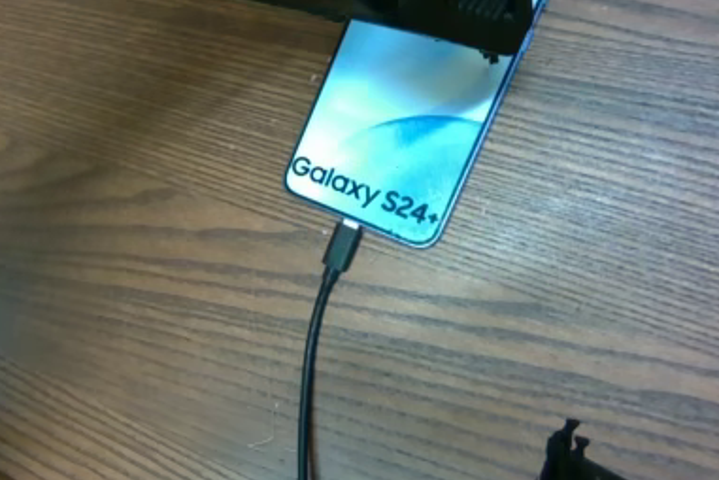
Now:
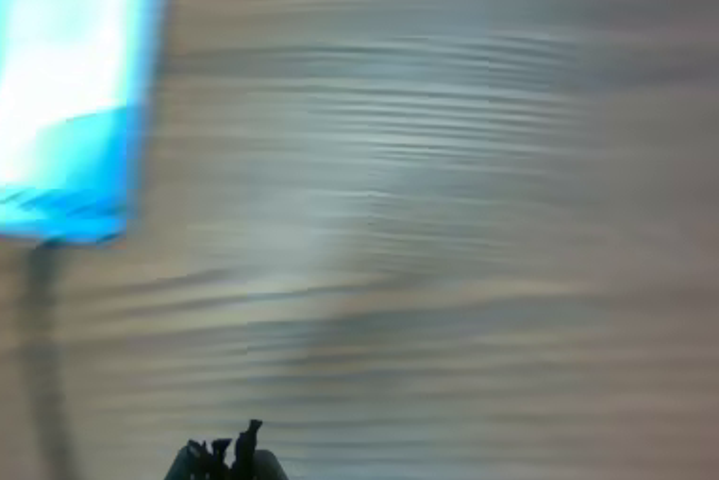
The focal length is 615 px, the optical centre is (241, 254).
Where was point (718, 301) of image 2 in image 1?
out of view
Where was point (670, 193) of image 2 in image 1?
out of view
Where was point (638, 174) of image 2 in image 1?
out of view
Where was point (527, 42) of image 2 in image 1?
out of view
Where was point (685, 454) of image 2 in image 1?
out of view
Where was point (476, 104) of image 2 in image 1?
out of view
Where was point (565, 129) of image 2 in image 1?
out of view
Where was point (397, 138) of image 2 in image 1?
out of view
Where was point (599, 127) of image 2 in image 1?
out of view
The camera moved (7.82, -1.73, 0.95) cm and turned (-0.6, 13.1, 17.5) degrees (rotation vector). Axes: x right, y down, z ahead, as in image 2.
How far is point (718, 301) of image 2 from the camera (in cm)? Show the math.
In image 1: out of view, so can't triangulate
Depth: about 22.7 cm
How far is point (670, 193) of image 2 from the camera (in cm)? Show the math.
In image 1: out of view, so can't triangulate
Depth: about 22.8 cm
